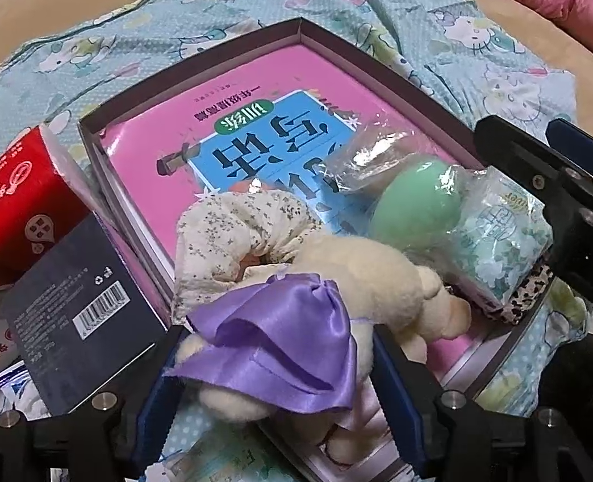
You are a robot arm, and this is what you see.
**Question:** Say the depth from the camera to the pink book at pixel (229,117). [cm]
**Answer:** About 25.4 cm

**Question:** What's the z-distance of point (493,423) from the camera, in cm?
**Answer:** About 6.6 cm

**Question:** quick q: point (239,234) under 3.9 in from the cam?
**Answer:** No

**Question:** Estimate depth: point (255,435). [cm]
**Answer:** About 14.6 cm

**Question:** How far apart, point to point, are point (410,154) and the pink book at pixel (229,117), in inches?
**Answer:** About 5.5 in

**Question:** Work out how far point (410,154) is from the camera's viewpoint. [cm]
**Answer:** About 19.1 cm

